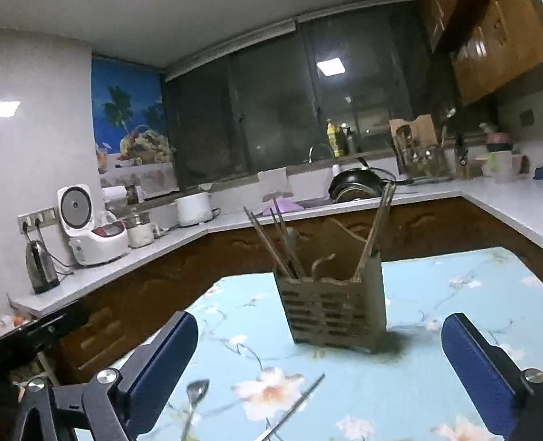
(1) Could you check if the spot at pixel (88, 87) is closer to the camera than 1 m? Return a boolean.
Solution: false
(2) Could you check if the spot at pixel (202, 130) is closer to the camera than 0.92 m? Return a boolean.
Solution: false
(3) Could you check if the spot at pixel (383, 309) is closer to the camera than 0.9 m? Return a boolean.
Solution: true
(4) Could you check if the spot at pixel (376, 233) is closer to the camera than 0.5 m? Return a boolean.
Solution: true
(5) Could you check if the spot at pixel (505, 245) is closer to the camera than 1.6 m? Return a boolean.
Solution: true
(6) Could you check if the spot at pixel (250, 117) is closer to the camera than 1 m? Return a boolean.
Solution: false
